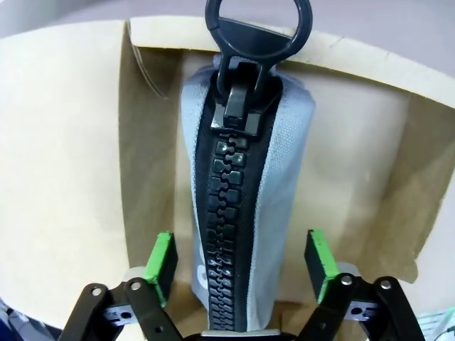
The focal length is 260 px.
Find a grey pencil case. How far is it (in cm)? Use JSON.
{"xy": [242, 178], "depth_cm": 11.3}
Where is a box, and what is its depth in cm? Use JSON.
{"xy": [79, 143], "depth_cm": 12.6}
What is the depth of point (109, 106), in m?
0.12
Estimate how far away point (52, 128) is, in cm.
12.3
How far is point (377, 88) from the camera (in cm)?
16.9
